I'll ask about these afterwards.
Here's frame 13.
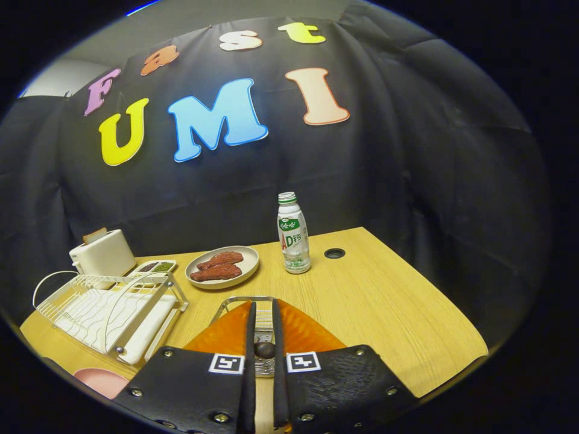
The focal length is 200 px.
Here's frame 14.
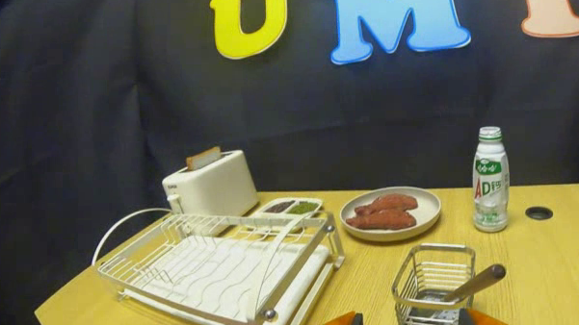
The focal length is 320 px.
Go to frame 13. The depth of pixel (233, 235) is 26.1 inches.
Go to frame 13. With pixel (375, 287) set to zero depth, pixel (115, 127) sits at 7.3 inches.
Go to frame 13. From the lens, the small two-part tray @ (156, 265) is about 20.7 inches away.
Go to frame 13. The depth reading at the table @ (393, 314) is 9.7 inches.
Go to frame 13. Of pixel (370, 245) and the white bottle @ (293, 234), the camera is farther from pixel (370, 245).
